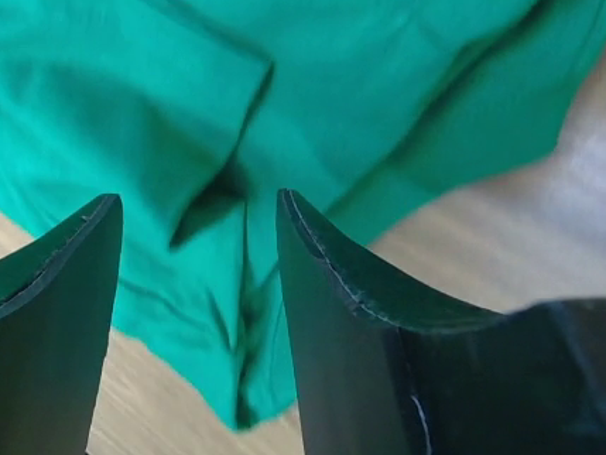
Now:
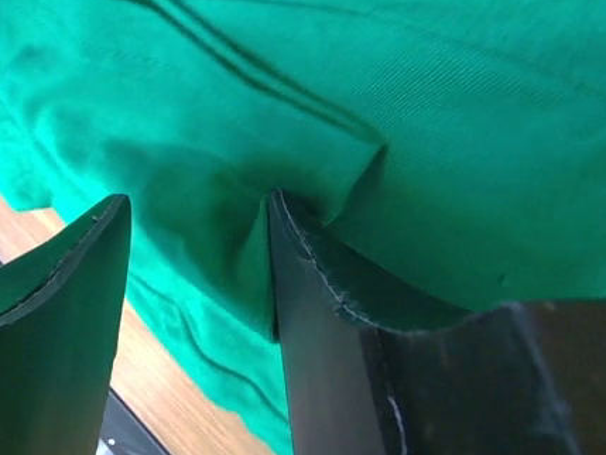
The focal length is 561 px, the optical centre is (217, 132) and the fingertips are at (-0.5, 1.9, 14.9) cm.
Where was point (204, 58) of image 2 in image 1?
[142, 8]
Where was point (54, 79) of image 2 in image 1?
[5, 30]
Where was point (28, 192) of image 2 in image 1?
out of view
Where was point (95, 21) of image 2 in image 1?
out of view
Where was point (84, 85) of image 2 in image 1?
[35, 32]
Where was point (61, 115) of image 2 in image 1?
[7, 61]
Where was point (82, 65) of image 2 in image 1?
[37, 15]
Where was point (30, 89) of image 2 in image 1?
out of view
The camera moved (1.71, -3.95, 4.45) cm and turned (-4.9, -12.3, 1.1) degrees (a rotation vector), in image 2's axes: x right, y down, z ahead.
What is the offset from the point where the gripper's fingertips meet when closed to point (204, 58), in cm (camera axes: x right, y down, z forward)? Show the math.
Same point in image 1: (142, 8)
Lens distortion: small
Without the rotation = (142, 8) rotated by (4.9, 12.3, -1.1) degrees = (260, -42)
Parallax in y = -42 - 58 = -100 px
Pixels from centre = -42 - 132 = -174 px
Depth = (focal length * move down - pixels from centre * move ahead) / parallax = (561 * (-3.95) - (-174) * 4.45) / (-100) = (-2215.95 - (-774.3)) / (-100) = -1441.65 / (-100) = 14.4 cm
Right of the camera = (x - centre x) * depth / focal length = (204 - 217) * 14.4 / 561 = -0.3 cm
Down from the camera = (y - centre y) * depth / focal length = (58 - 132) * 14.4 / 561 = -1.9 cm
Offset = (right, down, depth) - fingertips = (-0.3, -1.9, 14.4) - (-0.5, 1.9, 14.9) = (0.2, -3.8, -0.5) cm
Between the fingers? no
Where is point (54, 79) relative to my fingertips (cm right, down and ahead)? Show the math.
Same point in image 1: (5, 30)
Lens distortion: small
Without the rotation = (5, 30) rotated by (4.9, 12.3, -1.1) degrees = (129, -11)
Parallax in y = -11 - 79 = -90 px
Pixels from centre = -11 - 132 = -143 px
Depth = (focal length * move down - pixels from centre * move ahead) / parallax = (561 * (-3.95) - (-143) * 4.45) / (-90) = (-2215.95 - (-636.35)) / (-90) = -1579.6 / (-90) = 17.6 cm
Right of the camera = (x - centre x) * depth / focal length = (54 - 217) * 17.6 / 561 = -5.1 cm
Down from the camera = (y - centre y) * depth / focal length = (79 - 132) * 17.6 / 561 = -1.7 cm
Offset = (right, down, depth) - fingertips = (-5.1, -1.7, 17.6) - (-0.5, 1.9, 14.9) = (-4.6, -3.6, 2.7) cm
Between the fingers? no
